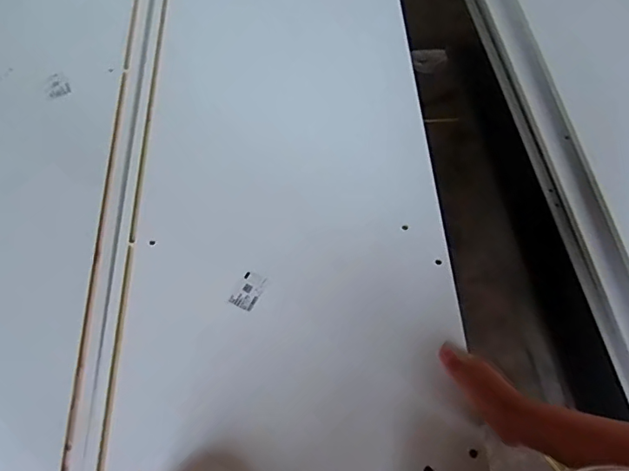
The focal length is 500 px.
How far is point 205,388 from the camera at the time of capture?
2.081 feet

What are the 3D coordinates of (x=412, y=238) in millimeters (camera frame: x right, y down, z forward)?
(140, 6, 726)

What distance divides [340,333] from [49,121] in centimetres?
62.8

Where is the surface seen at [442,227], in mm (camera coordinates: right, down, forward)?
(183, -10, 724)

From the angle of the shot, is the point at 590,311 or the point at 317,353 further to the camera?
the point at 590,311

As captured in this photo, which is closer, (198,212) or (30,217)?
(198,212)

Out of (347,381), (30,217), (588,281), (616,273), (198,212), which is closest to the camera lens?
(347,381)

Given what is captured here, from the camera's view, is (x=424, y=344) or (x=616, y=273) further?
(x=616, y=273)

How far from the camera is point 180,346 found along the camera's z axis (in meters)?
0.662

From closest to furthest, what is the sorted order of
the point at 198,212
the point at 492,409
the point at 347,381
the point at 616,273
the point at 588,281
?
the point at 492,409 → the point at 347,381 → the point at 198,212 → the point at 616,273 → the point at 588,281

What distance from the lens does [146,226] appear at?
749 mm

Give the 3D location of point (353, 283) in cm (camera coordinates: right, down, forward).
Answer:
(5.3, 6.9, 70.3)

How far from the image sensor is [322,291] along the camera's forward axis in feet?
2.279

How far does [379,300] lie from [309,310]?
0.098 m

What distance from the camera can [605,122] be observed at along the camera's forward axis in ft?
4.970

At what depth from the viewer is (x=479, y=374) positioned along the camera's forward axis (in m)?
0.598

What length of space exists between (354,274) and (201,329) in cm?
22.8

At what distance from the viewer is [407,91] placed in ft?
2.756

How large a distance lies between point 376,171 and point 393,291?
0.196 m

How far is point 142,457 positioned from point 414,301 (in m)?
0.409

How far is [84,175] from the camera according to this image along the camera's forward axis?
2.878 ft

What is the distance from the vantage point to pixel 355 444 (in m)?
0.598

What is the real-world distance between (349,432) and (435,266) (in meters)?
0.257
